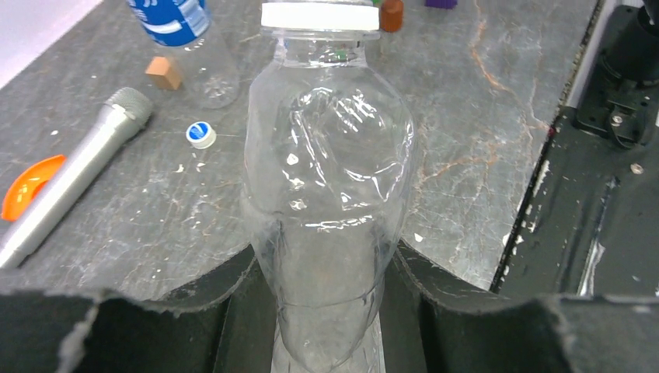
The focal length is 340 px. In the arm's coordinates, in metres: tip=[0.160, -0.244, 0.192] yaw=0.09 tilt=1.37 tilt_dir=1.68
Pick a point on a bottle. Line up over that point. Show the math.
Bottle: pixel (175, 19)
Where the gripper would land: (330, 229)
Offset right in the picture ≈ -0.152 m
Offset up in the picture ≈ 0.236 m
Picture right, in the arm's axes = (cos(yaw), sin(yaw)) = (cos(0.09), sin(0.09)) = (0.996, 0.090)
Picture up, in the arm's axes = (-sin(yaw), cos(yaw)) = (-0.090, 0.996)
Move = offset right × picture right + offset up × picture up = -0.152 × (0.996, 0.090) + 0.236 × (-0.090, 0.996) = (-0.173, 0.221) m
Target = tip + move = (0.160, -0.244) + (-0.173, 0.221) = (-0.013, -0.023) m
Length of the move = √((-0.173)² + 0.221²) = 0.281 m
Lined up already (within 0.02 m)? 0.281 ≥ 0.02, so no
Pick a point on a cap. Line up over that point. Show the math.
Cap: pixel (200, 134)
Where the gripper would land: (330, 229)
Offset right in the picture ≈ -0.175 m
Offset up in the picture ≈ 0.187 m
Picture right, in the arm's axes = (cos(yaw), sin(yaw)) = (cos(0.09), sin(0.09)) = (0.996, 0.090)
Picture up, in the arm's axes = (-sin(yaw), cos(yaw)) = (-0.090, 0.996)
Move = offset right × picture right + offset up × picture up = -0.175 × (0.996, 0.090) + 0.187 × (-0.090, 0.996) = (-0.191, 0.171) m
Target = tip + move = (0.160, -0.244) + (-0.191, 0.171) = (-0.031, -0.073) m
Length of the move = √((-0.191)² + 0.171²) = 0.256 m
Lined up already (within 0.02 m)? 0.256 ≥ 0.02, so no
